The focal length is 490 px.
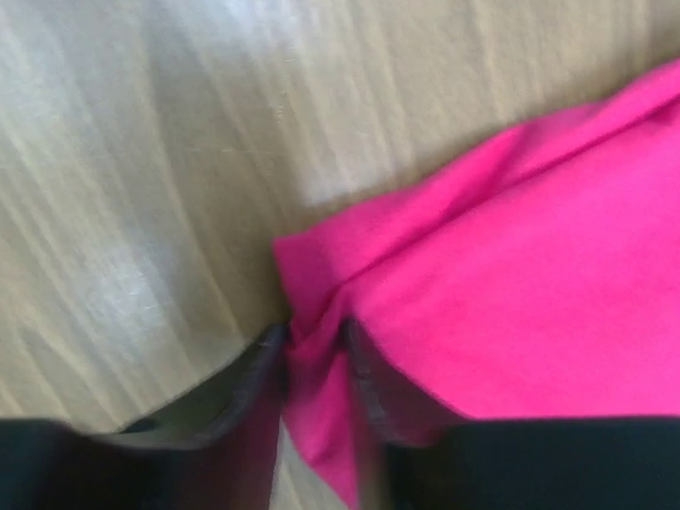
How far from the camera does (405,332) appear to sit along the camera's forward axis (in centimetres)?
14.6

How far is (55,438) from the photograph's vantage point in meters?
0.03

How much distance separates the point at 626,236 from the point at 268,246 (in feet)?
0.36

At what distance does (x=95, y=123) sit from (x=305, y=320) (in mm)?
76

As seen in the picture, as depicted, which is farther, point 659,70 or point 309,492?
point 309,492

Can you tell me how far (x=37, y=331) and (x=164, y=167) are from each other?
60 mm

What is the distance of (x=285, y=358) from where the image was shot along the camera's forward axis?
14.3 cm

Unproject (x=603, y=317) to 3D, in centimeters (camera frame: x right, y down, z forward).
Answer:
(8.3, 2.0, 15.4)

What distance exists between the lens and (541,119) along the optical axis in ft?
0.47

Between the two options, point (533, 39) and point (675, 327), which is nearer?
point (533, 39)

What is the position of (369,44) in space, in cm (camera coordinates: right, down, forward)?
(0.8, -5.5, 13.0)

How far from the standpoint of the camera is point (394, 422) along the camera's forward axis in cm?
7.4

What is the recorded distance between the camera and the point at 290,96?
129 millimetres

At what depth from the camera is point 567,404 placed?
0.527 feet

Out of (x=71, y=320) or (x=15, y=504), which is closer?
(x=15, y=504)

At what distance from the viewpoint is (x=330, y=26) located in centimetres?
12.6

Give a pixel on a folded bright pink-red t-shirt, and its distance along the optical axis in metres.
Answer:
(550, 278), 0.148 metres

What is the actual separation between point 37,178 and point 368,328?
97 mm
